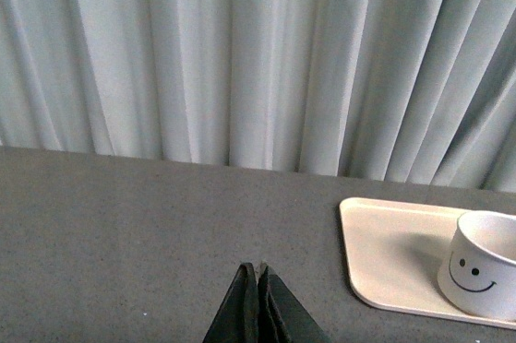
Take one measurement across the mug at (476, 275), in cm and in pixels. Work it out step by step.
Real span ≈ 11.2 cm
Edges: (476, 210), (476, 314)
Span in the image = 314 - 210 = 104 px
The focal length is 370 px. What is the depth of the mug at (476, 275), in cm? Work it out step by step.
Depth = focal length × real span / span in the image = 370 × 11.2 / 104 = 39.8 cm
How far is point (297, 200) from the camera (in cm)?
60.4
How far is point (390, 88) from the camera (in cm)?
57.4
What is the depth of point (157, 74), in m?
0.623
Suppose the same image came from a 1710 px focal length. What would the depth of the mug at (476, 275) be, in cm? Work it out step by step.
Depth = focal length × real span / span in the image = 1710 × 11.2 / 104 = 184.2 cm
